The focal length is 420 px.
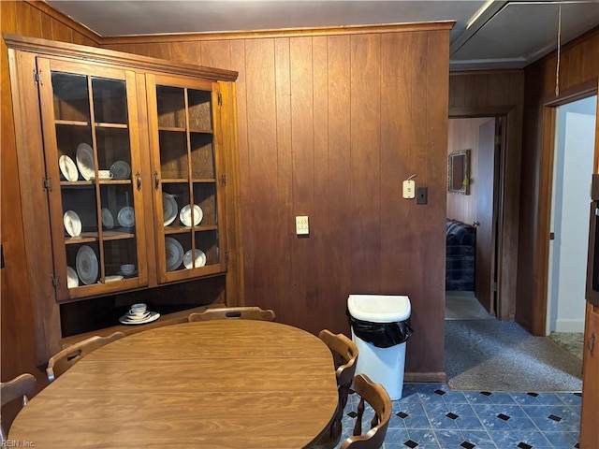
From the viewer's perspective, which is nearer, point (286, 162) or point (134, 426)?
point (134, 426)

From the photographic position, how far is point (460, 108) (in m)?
3.89

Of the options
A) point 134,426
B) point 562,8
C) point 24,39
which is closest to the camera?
point 134,426

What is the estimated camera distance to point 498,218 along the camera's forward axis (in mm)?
4062

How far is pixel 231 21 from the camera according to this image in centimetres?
249

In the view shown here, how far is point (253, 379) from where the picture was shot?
4.96 feet

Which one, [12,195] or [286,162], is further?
[286,162]

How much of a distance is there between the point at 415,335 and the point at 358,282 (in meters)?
0.53

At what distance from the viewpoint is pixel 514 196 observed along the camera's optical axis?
3.96m

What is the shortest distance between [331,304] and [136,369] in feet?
5.06

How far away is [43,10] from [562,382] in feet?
12.8

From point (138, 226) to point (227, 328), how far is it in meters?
0.82

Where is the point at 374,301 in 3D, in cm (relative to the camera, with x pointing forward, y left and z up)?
(273, -49, -50)

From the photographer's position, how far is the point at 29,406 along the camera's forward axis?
4.40 ft

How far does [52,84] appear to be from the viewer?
6.82ft

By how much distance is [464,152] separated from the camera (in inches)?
210

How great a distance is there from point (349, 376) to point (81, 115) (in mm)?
1862

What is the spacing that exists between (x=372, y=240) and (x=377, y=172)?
45cm

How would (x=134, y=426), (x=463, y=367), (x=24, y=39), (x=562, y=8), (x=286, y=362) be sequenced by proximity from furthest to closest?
(x=463, y=367) > (x=562, y=8) > (x=24, y=39) > (x=286, y=362) > (x=134, y=426)

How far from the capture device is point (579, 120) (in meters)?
3.59

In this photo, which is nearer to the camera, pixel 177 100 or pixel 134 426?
pixel 134 426

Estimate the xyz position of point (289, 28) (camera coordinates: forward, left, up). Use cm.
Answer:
(263, 6, 123)

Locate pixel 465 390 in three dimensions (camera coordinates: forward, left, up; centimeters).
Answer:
(280, -111, -111)
